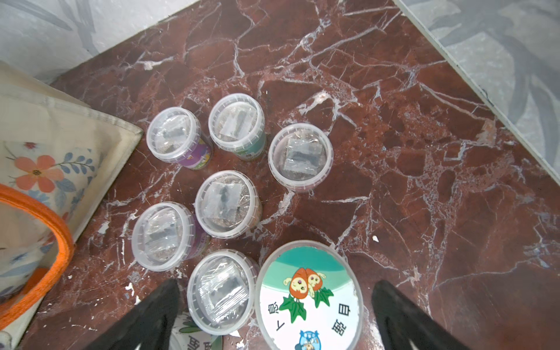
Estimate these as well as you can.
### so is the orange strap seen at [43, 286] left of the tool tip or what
Yes.

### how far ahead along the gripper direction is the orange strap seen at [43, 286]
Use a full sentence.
The gripper's remaining advance to be level with the orange strap seen at [43, 286] is 7.8 cm.

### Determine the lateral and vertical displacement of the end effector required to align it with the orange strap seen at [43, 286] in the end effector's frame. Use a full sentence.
Aligning the claw with the orange strap seen at [43, 286] in the tool frame takes 25.5 cm left and 11.0 cm down.

